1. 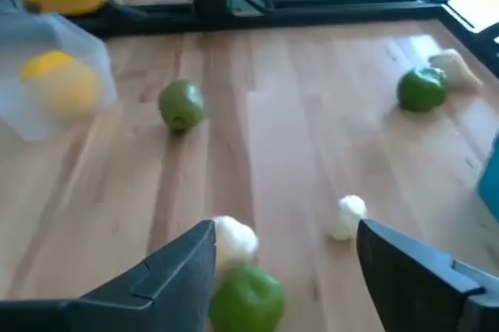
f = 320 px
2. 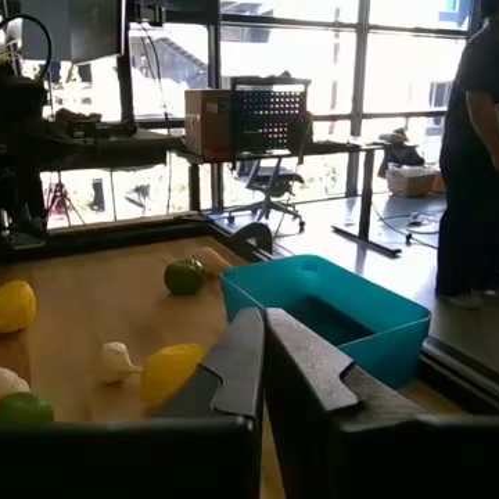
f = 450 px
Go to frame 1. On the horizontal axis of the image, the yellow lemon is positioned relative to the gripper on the left.
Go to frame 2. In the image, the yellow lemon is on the left.
